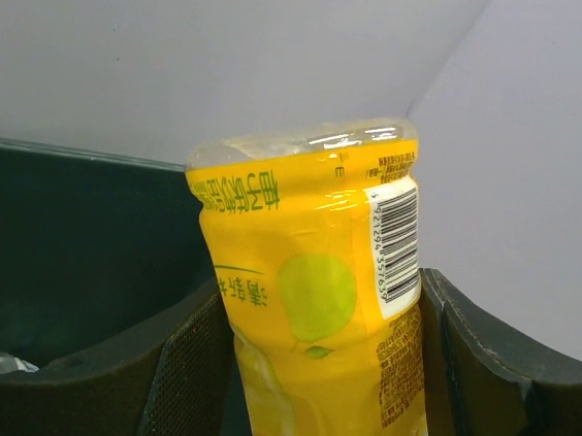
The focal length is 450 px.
Farther one, the point at (x=465, y=145) or the point at (x=278, y=363)?
The point at (x=465, y=145)
Find the distance between the point at (x=444, y=98) and the camera. Roughly is fine. Don't use digits.
Seventy-eight centimetres
Note to self: check how much farther the point at (x=254, y=26) is from the camera than the point at (x=285, y=281). Roughly is fine. Don't use digits.
Twenty-nine centimetres
